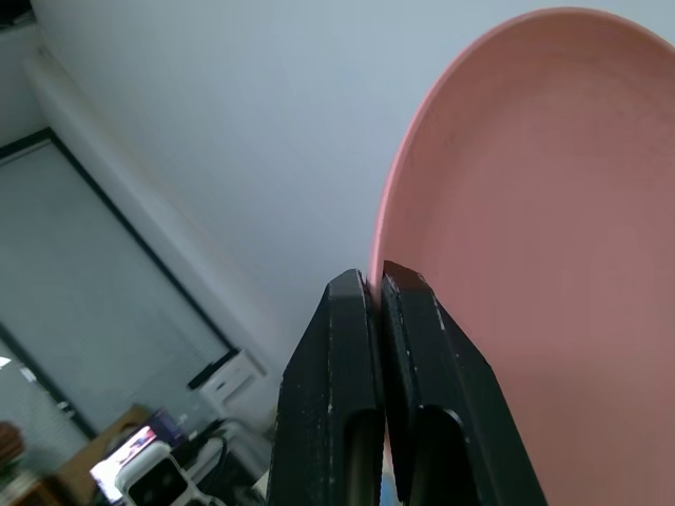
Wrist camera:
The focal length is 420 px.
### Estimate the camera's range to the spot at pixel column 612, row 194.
About 6.2in from the camera.

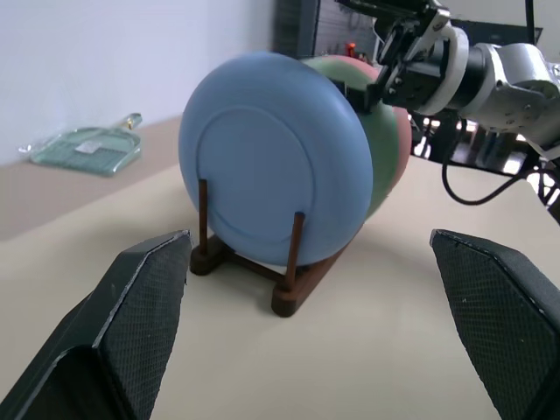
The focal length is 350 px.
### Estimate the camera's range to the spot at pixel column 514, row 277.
About 2.7in from the camera.

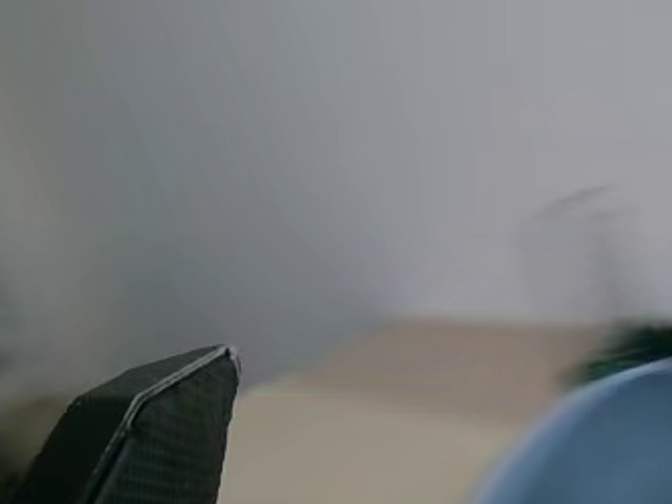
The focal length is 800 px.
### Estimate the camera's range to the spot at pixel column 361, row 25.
About 34.3in from the camera.

